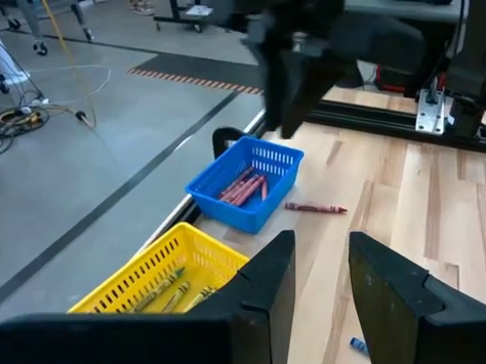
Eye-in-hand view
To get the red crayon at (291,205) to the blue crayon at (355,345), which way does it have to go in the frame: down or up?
Down
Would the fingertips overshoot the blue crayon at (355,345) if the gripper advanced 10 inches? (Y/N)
Y
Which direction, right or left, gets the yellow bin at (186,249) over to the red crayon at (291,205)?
Right
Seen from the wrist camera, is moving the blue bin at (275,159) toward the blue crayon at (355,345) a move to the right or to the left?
Right
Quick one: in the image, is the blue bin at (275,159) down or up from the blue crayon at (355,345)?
Up
